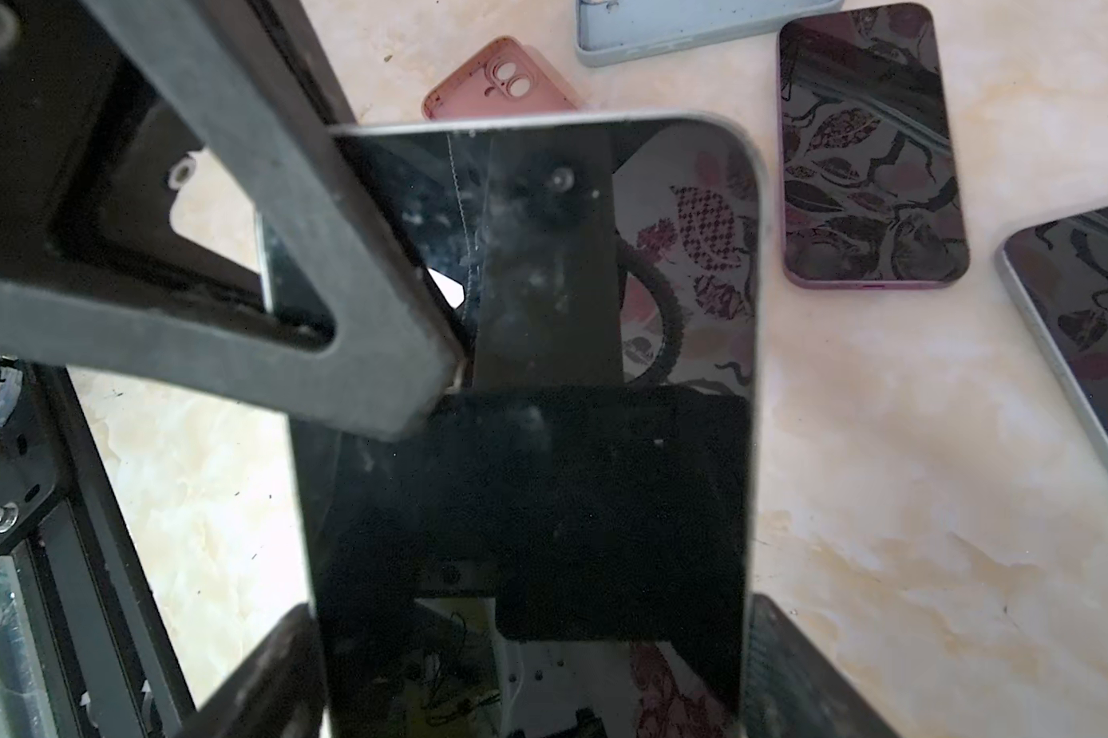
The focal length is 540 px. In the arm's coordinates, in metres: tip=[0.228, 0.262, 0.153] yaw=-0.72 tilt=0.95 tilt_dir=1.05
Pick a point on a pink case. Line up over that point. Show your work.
Pink case: at (499, 84)
Where the gripper would land: (524, 628)
Error right in the picture ≈ -0.050 m
Error up in the picture ≈ 0.279 m
Picture right, in the arm's axes = (cos(yaw), sin(yaw)) = (cos(-0.72), sin(-0.72)) = (0.752, -0.659)
Picture up, in the arm's axes = (-sin(yaw), cos(yaw)) = (0.659, 0.752)
Move = error right × picture right + error up × picture up = -0.050 × (0.752, -0.659) + 0.279 × (0.659, 0.752) = (0.146, 0.243) m
Goal = tip + move = (0.228, 0.262) + (0.146, 0.243) = (0.374, 0.505) m
Length of the move = √(0.146² + 0.243²) = 0.283 m
Lined up before moving (within 0.02 m)? 0.283 ≥ 0.02, so no
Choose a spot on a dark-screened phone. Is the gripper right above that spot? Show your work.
Dark-screened phone: at (534, 489)
Where the gripper would land: (524, 628)
Error right in the picture ≈ 0.008 m
Error up in the picture ≈ 0.019 m
Picture right, in the arm's axes = (cos(yaw), sin(yaw)) = (cos(-0.72), sin(-0.72)) = (0.752, -0.659)
Picture up, in the arm's axes = (-sin(yaw), cos(yaw)) = (0.659, 0.752)
Move = error right × picture right + error up × picture up = 0.008 × (0.752, -0.659) + 0.019 × (0.659, 0.752) = (0.019, 0.009) m
Goal = tip + move = (0.228, 0.262) + (0.019, 0.009) = (0.247, 0.271) m
Length of the move = √(0.019² + 0.009²) = 0.021 m
Lined up (within 0.02 m)? 0.021 ≥ 0.02, so no
